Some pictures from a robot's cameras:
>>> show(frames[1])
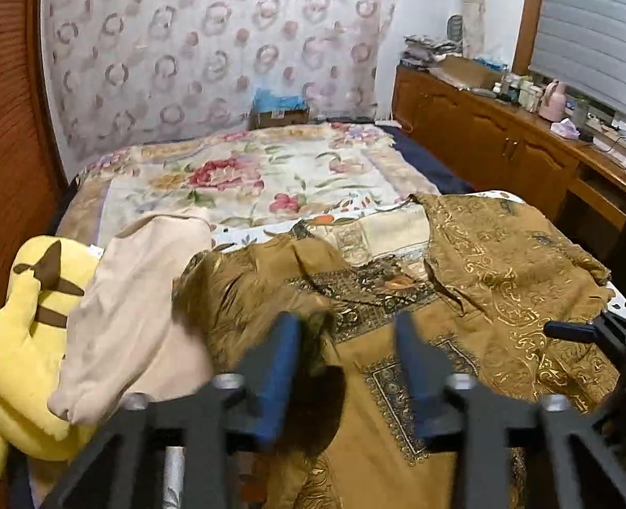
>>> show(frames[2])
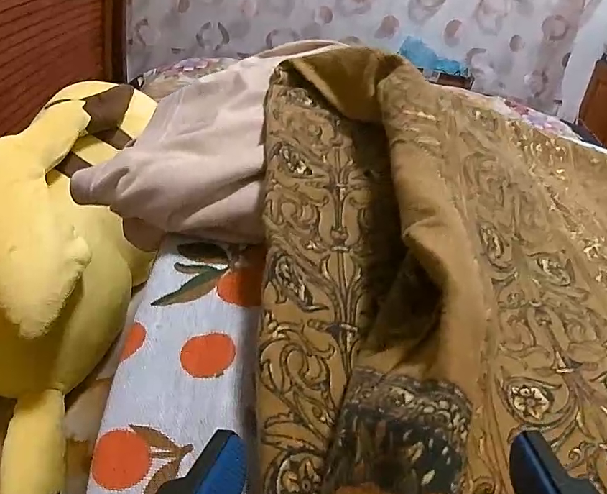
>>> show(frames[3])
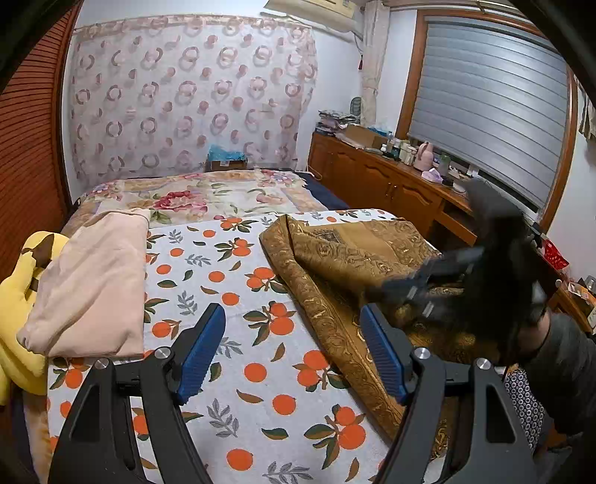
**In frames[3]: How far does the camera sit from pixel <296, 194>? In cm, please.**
Around 124.0 centimetres

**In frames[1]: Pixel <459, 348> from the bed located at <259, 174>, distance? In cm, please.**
Around 91.7 centimetres

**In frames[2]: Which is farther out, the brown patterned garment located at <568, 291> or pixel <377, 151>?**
Pixel <377, 151>

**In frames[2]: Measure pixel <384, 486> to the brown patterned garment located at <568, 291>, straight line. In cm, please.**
Around 13.5 centimetres

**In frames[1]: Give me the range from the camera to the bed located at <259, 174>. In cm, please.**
Around 105.4 centimetres

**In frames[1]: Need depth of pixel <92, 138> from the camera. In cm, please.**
Around 157.9 centimetres

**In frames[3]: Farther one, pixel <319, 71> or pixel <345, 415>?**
Pixel <319, 71>

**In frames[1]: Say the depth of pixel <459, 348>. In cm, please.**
Around 27.0 centimetres

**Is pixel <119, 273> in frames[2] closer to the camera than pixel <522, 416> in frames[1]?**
No

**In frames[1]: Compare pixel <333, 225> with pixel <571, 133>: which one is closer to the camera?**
Pixel <333, 225>

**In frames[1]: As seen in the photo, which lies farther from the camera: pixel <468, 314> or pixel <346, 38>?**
Pixel <346, 38>

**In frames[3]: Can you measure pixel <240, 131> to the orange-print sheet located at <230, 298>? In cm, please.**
Around 193.9 centimetres

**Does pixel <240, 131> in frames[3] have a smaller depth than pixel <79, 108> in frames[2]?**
No

